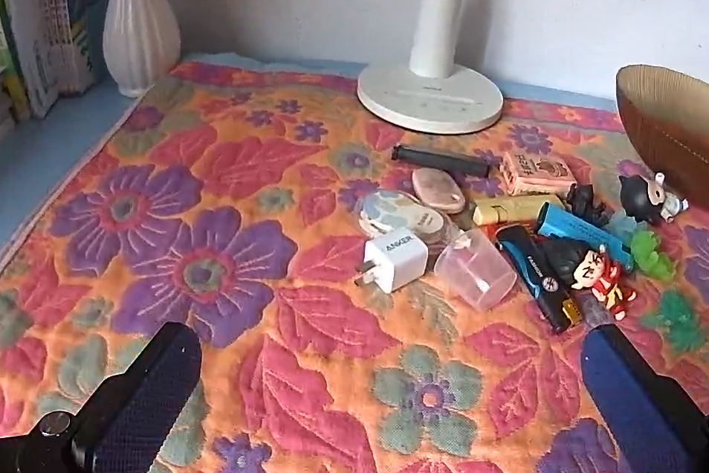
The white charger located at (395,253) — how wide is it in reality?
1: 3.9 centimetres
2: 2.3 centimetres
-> 1
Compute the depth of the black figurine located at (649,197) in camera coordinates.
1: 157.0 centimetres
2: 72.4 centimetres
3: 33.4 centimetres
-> 3
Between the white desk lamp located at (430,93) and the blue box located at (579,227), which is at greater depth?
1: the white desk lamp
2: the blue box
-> 1
